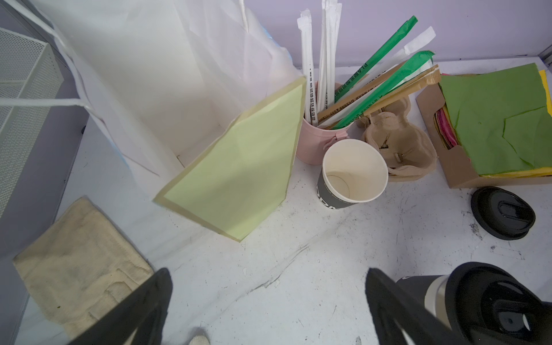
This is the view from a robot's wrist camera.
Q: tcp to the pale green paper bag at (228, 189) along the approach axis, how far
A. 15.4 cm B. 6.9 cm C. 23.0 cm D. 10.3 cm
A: B
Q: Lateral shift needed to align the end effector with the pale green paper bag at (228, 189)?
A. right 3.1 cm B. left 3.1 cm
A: B
